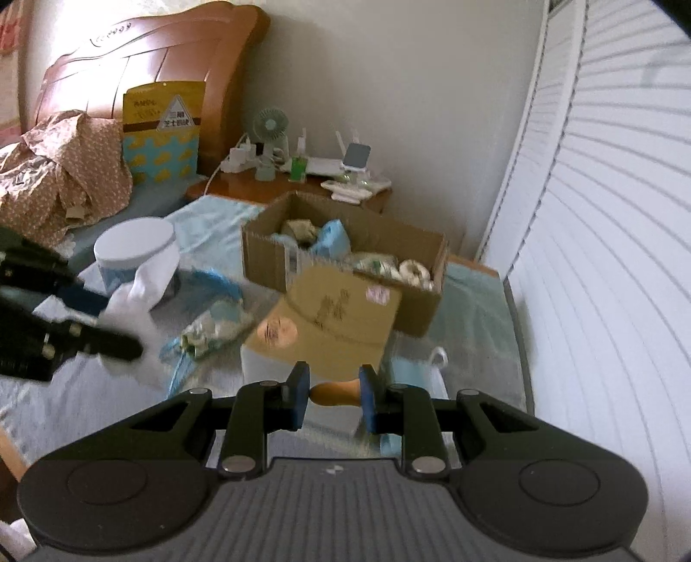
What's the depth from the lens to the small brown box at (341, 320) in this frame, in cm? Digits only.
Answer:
25.3
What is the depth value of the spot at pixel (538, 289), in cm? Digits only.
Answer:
37.5
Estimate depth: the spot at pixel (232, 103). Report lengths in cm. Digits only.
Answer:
82.9
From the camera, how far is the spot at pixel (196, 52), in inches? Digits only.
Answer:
30.3
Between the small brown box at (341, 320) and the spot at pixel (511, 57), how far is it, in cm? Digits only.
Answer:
96.2
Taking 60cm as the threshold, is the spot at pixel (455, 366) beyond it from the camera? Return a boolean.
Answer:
False
